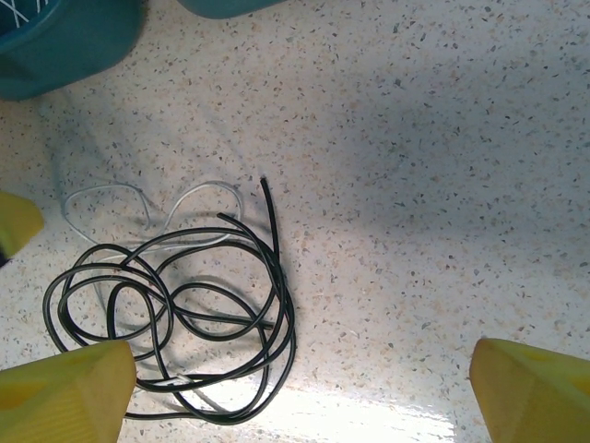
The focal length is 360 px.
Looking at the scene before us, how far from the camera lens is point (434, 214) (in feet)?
0.630

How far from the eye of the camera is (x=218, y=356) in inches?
8.59

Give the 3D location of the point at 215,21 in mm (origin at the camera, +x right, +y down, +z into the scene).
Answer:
(-53, -132, 233)

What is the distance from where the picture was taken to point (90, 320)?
0.797ft

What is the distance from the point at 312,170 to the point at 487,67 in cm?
10.8

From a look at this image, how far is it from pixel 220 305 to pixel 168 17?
195 millimetres

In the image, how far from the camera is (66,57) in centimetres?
21.8

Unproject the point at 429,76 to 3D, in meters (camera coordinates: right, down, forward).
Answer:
(0.073, -0.082, 0.197)

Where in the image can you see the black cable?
[185,305]

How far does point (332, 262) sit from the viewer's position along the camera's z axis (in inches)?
8.04

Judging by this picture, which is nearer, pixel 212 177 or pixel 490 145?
pixel 490 145

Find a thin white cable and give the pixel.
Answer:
(139, 197)

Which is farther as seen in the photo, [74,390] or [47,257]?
[47,257]

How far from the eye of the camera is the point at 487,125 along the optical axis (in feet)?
0.617

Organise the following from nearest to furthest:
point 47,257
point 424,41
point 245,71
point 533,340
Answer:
1. point 533,340
2. point 424,41
3. point 245,71
4. point 47,257

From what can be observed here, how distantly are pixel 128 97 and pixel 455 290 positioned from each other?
0.788 ft

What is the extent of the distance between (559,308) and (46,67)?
0.320 metres

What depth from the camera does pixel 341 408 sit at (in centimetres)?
19.8

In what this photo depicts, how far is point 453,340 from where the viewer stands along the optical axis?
186mm
